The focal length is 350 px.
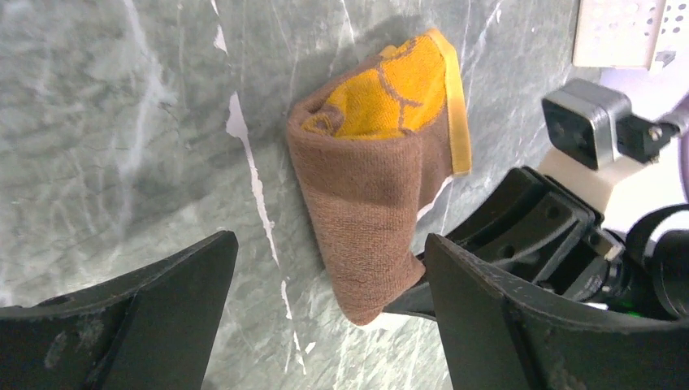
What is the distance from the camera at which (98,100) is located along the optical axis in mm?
134

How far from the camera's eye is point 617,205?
0.198 m

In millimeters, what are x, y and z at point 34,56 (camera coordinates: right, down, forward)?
(-106, -48, 120)

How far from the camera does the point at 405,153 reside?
0.537 feet

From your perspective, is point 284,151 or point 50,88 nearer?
point 50,88

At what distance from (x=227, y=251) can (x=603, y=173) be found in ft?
0.669

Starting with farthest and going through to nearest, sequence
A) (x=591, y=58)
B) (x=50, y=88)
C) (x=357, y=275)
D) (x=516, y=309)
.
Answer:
(x=591, y=58)
(x=357, y=275)
(x=50, y=88)
(x=516, y=309)

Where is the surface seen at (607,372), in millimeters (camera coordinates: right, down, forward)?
(39, 26, 52)

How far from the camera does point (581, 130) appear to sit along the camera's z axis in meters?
0.191

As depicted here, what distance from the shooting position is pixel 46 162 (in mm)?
129

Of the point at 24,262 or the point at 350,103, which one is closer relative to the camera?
the point at 24,262

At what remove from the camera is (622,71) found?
55.6cm

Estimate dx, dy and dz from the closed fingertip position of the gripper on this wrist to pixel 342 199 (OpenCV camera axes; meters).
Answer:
(0.006, -0.016, 0.027)

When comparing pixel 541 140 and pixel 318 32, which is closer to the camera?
pixel 318 32

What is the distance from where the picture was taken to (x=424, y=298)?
0.219 metres

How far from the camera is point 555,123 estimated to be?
0.208 meters

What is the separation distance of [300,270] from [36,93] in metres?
0.154

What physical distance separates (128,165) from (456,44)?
246 millimetres

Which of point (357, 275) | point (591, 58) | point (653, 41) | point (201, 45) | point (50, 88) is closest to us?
point (50, 88)

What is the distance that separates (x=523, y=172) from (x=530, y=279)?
0.065 metres

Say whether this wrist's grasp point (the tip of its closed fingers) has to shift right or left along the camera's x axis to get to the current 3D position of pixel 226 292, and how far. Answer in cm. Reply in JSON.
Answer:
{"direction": "left", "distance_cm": 4.0}

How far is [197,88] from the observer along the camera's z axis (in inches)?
6.17

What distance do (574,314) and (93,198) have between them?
165 mm

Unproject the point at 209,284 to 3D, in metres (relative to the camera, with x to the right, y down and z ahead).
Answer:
(-0.046, 0.030, 0.121)

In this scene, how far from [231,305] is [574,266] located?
19.9 cm

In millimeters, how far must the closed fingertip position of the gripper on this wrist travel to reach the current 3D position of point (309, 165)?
43

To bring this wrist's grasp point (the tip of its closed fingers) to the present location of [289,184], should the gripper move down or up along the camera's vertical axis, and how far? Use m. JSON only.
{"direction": "up", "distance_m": 0.025}
